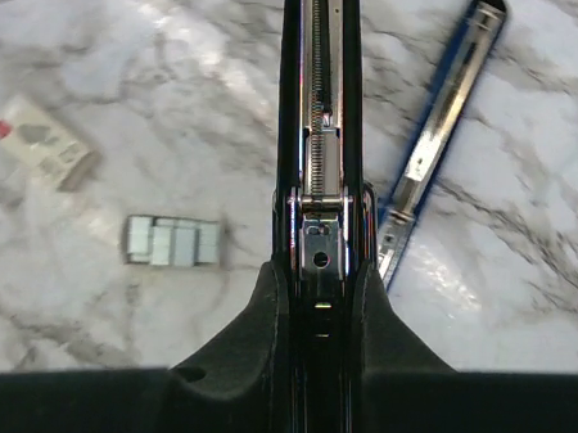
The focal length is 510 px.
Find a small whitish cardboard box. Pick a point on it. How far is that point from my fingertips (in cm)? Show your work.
Where the fingertips would meet: at (330, 277), depth ≈ 14.9 cm
Small whitish cardboard box: at (58, 157), depth ≈ 28.6 cm
Ahead = object depth - fingertip depth = 28.6 - 14.9 = 13.7 cm
Right of the fingertips ≈ -16.2 cm
Down from the fingertips ≈ -5.0 cm
Straight-line distance = √(ahead² + right² + down²) = √(13.7² + (-16.2)² + (-5.0)²) = 21.8 cm
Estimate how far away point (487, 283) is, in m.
0.324
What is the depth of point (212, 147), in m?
0.310
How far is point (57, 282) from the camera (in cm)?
30.2
